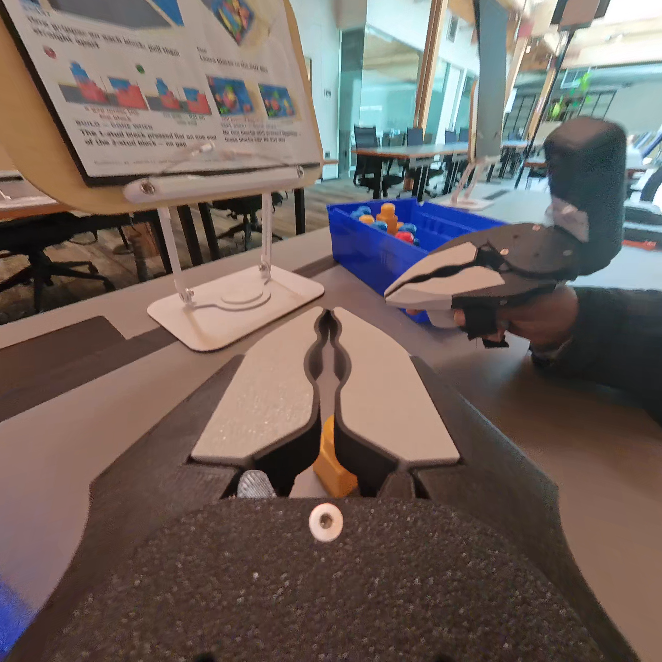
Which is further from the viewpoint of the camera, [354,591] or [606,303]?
[606,303]

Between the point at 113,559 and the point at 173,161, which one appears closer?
the point at 113,559

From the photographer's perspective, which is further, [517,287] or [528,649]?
[517,287]

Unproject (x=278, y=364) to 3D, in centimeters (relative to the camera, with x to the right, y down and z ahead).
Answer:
(-1.7, 1.1, 9.0)

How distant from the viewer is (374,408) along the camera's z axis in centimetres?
7.6

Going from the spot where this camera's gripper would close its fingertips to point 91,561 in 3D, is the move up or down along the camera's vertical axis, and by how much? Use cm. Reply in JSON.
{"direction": "down", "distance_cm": 4.8}

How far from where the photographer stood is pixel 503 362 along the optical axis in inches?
12.58

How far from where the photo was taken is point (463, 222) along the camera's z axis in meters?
0.50

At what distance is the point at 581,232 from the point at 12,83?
0.43m

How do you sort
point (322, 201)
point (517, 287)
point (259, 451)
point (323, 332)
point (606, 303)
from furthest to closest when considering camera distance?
1. point (322, 201)
2. point (606, 303)
3. point (517, 287)
4. point (323, 332)
5. point (259, 451)

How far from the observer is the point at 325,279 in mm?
492

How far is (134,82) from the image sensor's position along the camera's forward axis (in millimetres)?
251

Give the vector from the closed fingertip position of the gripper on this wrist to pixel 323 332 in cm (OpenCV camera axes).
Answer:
(-0.2, 1.0, -2.5)

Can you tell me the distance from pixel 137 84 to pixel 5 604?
0.39 metres

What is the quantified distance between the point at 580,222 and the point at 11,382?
0.53 metres

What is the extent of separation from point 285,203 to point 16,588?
15.438 ft

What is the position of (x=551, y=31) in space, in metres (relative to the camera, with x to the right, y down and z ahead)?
(3.811, -5.190, 4.808)

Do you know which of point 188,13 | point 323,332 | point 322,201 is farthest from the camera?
point 322,201

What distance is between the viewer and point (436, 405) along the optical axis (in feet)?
0.25

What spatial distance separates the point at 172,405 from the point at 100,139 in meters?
0.24

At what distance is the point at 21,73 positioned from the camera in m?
0.20

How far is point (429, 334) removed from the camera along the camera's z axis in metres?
0.36

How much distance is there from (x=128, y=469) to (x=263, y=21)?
1.572ft

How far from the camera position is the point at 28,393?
27.0 centimetres

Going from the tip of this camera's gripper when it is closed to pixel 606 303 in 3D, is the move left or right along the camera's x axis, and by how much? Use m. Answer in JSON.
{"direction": "right", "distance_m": 0.238}

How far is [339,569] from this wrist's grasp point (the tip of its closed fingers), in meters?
0.11

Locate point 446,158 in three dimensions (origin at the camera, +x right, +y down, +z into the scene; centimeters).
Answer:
(159.5, -238.4, 383.0)
